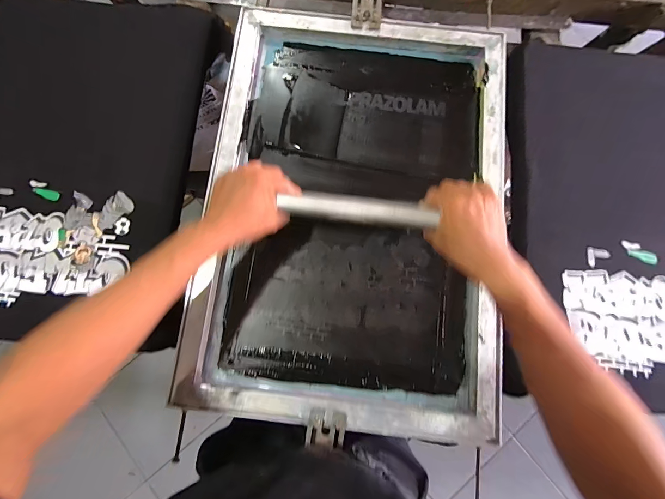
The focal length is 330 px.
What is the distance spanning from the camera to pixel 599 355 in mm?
533

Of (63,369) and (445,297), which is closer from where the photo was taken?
(63,369)

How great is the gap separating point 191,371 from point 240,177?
291 millimetres

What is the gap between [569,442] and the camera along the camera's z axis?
326 mm

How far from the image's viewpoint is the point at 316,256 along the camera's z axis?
1.784ft

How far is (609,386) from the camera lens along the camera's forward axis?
314 millimetres

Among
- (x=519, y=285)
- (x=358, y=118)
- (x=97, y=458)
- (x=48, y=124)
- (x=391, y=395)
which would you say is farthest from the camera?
(x=97, y=458)

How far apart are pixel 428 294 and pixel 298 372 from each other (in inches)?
9.36

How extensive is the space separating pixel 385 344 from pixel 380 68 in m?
0.489

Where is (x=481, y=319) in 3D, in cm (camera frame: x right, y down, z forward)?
(22.5, 10.5, 51.3)

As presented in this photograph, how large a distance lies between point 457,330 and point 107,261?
22.51 inches

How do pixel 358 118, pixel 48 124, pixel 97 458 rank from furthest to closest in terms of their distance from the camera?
pixel 97 458
pixel 48 124
pixel 358 118

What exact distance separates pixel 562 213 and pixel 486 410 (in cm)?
33.8

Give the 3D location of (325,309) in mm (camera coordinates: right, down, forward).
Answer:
(-11, 94, 534)

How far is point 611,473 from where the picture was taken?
0.975 feet

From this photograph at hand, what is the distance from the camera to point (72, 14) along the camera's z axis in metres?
0.665

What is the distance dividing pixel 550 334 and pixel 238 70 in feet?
1.959

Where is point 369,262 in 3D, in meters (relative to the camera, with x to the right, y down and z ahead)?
(0.060, 0.019, 0.545)

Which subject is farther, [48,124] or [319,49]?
[48,124]

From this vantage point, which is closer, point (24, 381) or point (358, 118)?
point (24, 381)

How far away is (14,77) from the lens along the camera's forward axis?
2.086 feet

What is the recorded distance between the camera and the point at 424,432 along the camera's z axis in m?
0.486

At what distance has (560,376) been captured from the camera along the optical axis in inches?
13.18
